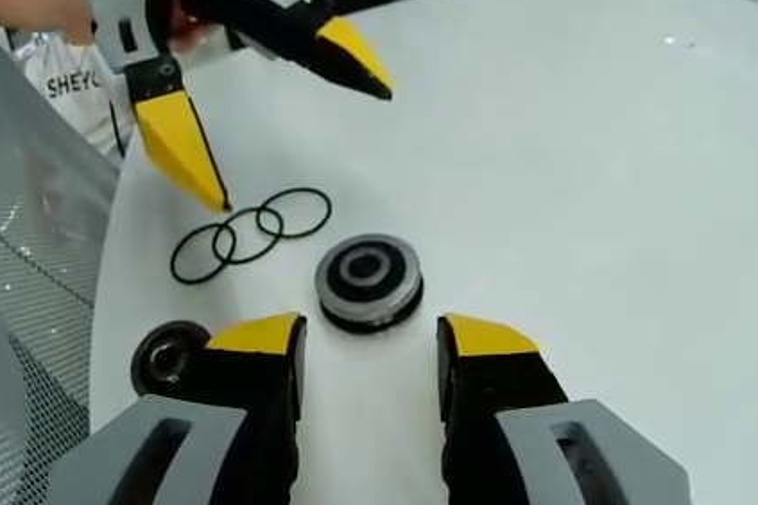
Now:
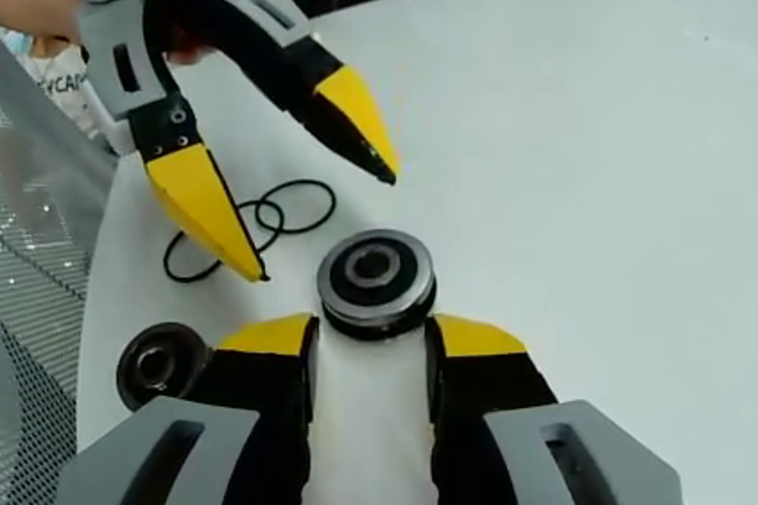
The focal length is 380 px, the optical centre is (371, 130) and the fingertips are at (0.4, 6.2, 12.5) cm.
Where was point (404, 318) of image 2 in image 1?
[394, 313]
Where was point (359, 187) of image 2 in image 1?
[354, 191]
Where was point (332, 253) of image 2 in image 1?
[329, 254]
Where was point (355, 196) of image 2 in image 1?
[350, 200]
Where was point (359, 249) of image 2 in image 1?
[353, 252]
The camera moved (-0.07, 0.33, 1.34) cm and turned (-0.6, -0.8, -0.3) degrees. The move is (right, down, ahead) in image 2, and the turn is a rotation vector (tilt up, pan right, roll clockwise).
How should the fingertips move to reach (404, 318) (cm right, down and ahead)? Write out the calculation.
Same point in image 1: (394, 313)
Lens distortion: large, but it has little effect on this depth
Without the rotation = (394, 313) rotated by (0.6, 0.8, 0.3) degrees = (398, 308)
Disparity in y = 308 − 318 = -10 px
Pixels from centre = 308 − 130 = 178 px
Depth = (focal length × move down − pixels from centre × move ahead) ÷ disparity = (380 × 0.33 − 178 × 1.34) ÷ (-10) = (125.4 − 238.52) ÷ (-10) = -113.12 ÷ (-10) = 11.3 cm
Right of the camera ≈ 1.1 cm
Down from the camera ≈ 6.1 cm
From the fingertips = (right, down, depth) − fingertips = (1.1, 6.1, 11.3) − (0.4, 6.2, 12.5) = (0.7, -0.1, -1.2) cm
Between the fingers? yes
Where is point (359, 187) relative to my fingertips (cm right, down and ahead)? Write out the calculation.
Same point in image 1: (354, 191)
Lens distortion: small
Without the rotation = (354, 191) rotated by (0.6, 0.8, 0.3) degrees = (359, 187)
Disparity in x = 359 − 359 = 0 px, too small to triangulate
Depth by eye ≈ 20.0 cm
Right of the camera = (x − centre x) × depth ÷ focal length = (359 − 371) × 20.0 ÷ 380 = -0.6 cm
Down from the camera = (y − centre y) × depth ÷ focal length = (187 − 130) × 20.0 ÷ 380 = 3.0 cm
From the fingertips = (right, down, depth) − fingertips = (-0.6, 3.0, 20.0) − (0.4, 6.2, 12.5) = (-1.0, -3.2, 7.5) cm
Between the fingers? no
